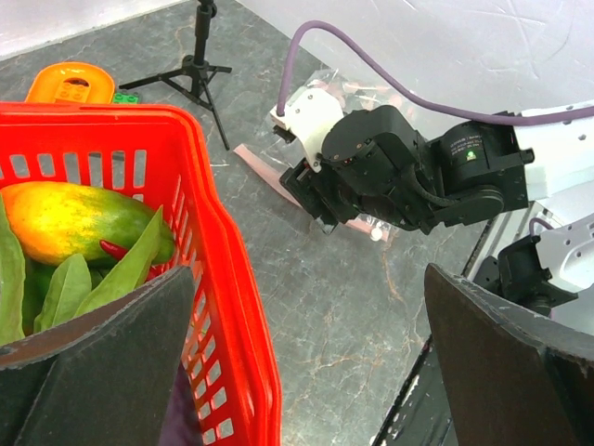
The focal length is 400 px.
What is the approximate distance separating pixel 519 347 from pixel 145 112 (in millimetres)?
271

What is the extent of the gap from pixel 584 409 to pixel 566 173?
1.016ft

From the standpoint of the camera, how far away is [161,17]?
2.398 feet

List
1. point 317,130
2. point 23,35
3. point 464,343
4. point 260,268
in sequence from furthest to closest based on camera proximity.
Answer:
point 23,35
point 260,268
point 317,130
point 464,343

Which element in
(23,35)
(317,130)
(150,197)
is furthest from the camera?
(23,35)

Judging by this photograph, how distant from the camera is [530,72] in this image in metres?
0.63

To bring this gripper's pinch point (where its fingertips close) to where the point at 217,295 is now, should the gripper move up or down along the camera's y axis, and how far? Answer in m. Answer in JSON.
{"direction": "down", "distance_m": 0.022}

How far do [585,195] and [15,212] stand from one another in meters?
0.82

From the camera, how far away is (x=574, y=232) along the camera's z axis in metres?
0.43

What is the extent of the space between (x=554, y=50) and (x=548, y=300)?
39.4 cm

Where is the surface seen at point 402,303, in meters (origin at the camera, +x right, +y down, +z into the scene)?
(0.145, 0.110, 0.544)

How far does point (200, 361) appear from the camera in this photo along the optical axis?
27.9 cm

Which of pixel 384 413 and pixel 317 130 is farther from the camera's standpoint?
pixel 384 413

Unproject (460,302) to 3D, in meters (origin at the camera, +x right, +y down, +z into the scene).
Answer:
(0.046, 0.022, 0.110)

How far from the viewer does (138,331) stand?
0.10 metres

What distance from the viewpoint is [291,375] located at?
45.1cm

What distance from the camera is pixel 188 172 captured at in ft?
0.91

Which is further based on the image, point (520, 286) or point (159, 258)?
point (520, 286)

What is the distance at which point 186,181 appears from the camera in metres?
0.28

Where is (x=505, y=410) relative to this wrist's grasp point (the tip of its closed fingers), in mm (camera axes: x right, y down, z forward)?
(42, 22, -63)

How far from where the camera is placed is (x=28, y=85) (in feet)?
1.86

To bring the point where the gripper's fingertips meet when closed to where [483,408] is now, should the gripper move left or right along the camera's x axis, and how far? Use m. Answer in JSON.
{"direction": "right", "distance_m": 0.042}

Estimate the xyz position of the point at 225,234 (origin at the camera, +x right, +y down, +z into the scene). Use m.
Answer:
(-0.043, 0.007, 0.247)

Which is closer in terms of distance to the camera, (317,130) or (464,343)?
(464,343)

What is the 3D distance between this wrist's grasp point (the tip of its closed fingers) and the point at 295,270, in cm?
37.9

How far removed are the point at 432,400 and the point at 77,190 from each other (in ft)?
1.45
